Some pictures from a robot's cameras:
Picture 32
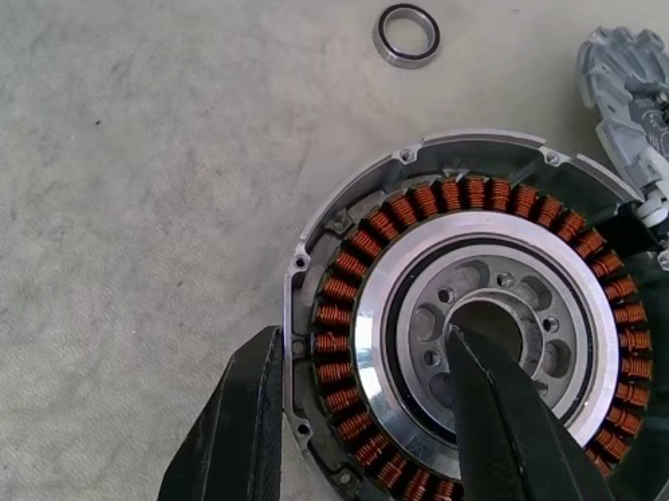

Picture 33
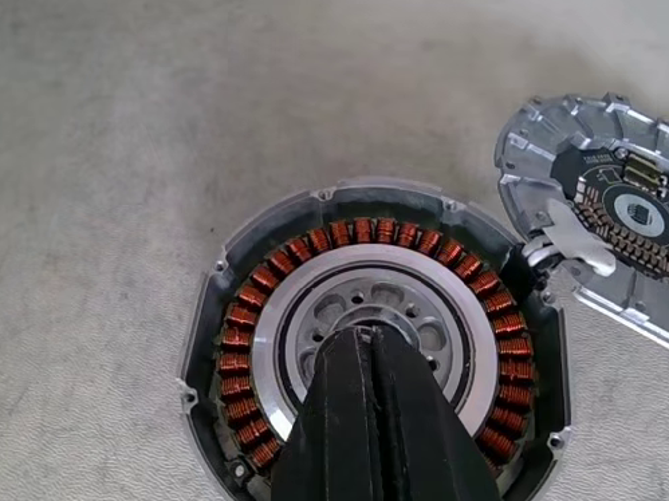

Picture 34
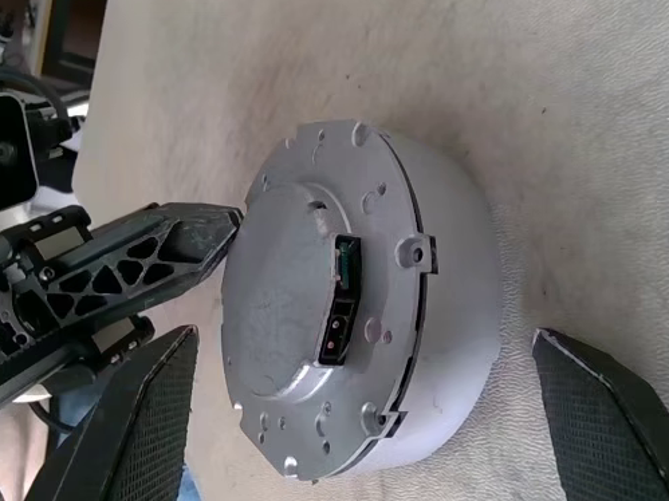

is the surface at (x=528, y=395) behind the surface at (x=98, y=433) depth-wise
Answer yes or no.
Yes

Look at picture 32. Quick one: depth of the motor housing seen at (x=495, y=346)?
It's about 9.0 centimetres away.

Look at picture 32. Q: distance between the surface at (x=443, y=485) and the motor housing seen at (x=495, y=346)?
It's about 3.2 centimetres.

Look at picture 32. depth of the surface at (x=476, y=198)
11.6 centimetres, roughly.

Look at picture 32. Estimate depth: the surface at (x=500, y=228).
The depth is 11.4 centimetres.

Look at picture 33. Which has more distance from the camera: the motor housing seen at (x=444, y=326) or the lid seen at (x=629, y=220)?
The more distant is the lid.

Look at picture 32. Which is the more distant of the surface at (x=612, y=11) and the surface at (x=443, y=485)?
the surface at (x=612, y=11)

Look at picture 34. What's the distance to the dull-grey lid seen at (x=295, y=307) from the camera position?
I'd say 11.8 centimetres.

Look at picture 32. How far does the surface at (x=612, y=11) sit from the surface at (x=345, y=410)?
Close to 16.8 centimetres.

